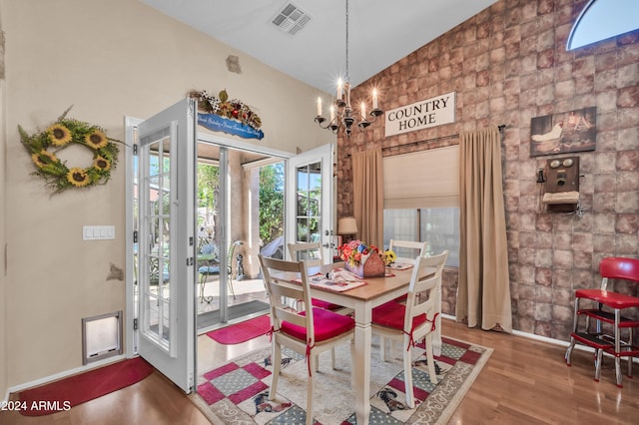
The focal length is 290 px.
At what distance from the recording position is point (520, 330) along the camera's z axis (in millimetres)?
3182

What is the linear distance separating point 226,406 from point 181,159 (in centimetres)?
176

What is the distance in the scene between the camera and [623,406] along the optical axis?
2.01 meters

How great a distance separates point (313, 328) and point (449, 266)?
2.61 metres

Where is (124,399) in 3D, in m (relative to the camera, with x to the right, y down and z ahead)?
(-1.39, 1.33, 2.07)

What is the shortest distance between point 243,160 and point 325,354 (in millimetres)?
4103

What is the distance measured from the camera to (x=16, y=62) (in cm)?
215

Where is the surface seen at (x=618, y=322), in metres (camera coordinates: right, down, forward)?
(2.37, 0.87, 2.30)

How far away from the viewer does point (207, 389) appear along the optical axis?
218 centimetres

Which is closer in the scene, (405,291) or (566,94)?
(405,291)

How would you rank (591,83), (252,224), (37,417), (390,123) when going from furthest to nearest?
1. (252,224)
2. (390,123)
3. (591,83)
4. (37,417)

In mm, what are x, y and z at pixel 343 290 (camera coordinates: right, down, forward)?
(159, 511, 1897)

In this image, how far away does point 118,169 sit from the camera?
2.60 meters

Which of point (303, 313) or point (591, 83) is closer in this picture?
point (303, 313)

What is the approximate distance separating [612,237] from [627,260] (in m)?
0.27

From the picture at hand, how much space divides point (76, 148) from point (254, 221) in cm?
354

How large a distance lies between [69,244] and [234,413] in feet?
6.13

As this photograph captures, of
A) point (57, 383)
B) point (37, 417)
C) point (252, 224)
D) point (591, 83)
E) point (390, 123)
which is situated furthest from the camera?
point (252, 224)

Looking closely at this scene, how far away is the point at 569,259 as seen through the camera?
9.57ft

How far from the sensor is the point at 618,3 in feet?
9.05

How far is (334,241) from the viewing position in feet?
12.5

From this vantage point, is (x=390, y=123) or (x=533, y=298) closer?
(x=533, y=298)

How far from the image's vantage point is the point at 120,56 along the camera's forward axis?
2592mm
